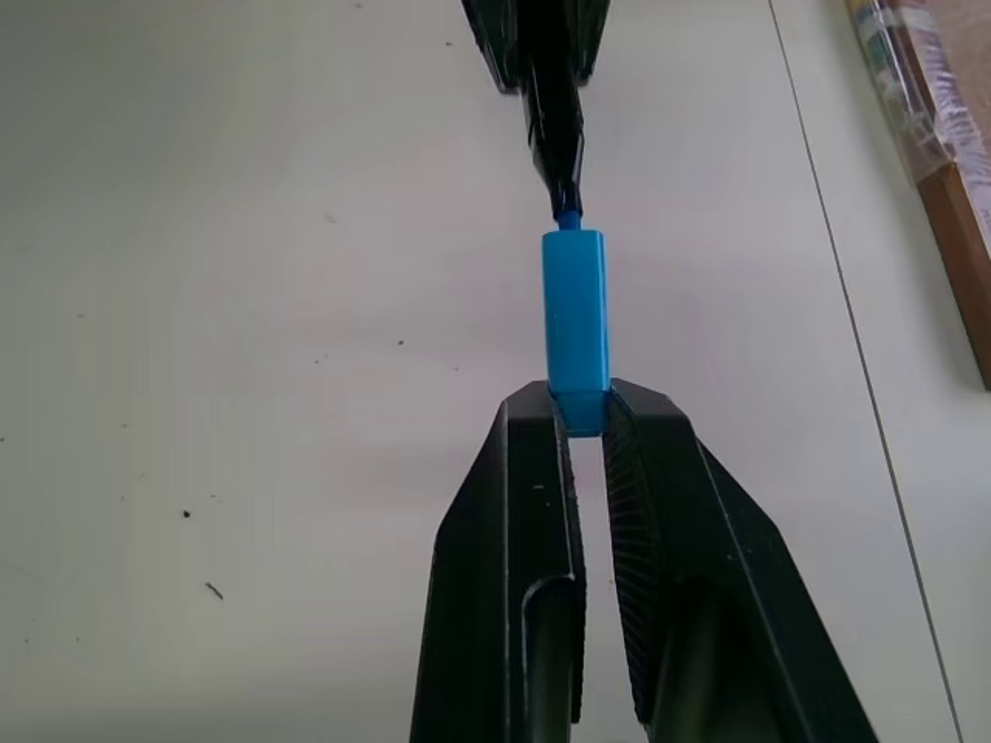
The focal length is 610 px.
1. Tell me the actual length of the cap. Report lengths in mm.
That's around 35 mm.
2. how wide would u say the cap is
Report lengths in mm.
Around 10 mm, I'd say.
